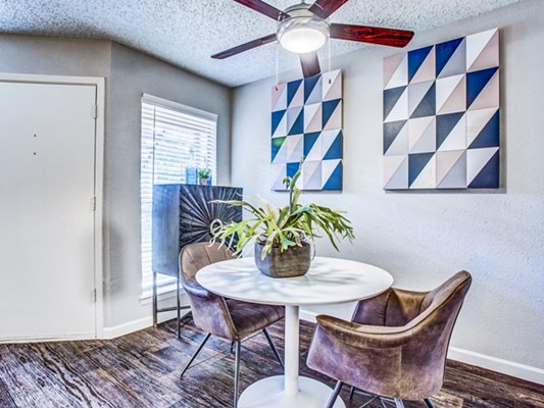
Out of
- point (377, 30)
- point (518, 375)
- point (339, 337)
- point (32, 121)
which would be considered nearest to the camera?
point (339, 337)

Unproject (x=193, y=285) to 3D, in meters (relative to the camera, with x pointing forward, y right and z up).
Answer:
(1.89, -0.46, -0.48)

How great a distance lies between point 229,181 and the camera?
3710 millimetres

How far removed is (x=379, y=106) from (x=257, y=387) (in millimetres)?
2211

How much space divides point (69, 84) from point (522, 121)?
3.27 meters

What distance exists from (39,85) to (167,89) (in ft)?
3.28

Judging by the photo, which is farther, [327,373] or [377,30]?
[377,30]

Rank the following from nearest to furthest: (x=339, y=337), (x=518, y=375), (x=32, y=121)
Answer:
(x=339, y=337)
(x=518, y=375)
(x=32, y=121)

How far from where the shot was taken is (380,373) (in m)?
1.23

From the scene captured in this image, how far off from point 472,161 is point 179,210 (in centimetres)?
217

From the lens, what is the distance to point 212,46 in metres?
2.67

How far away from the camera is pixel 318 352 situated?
1.39m

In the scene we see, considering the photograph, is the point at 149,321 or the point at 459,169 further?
the point at 149,321

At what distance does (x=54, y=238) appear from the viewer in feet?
8.34

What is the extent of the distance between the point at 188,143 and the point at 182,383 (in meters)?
2.17

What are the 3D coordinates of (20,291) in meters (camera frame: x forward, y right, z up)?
(2.49, -1.95, -0.68)

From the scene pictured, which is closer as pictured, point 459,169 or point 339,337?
point 339,337

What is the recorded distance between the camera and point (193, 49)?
274cm

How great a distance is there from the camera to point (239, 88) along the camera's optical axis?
11.9ft

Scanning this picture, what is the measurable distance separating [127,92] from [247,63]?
1.11 metres

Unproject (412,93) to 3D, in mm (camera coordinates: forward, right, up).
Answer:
(2405, 1058, 832)

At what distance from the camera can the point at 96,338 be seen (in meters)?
2.57

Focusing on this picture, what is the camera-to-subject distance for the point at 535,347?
6.59 ft
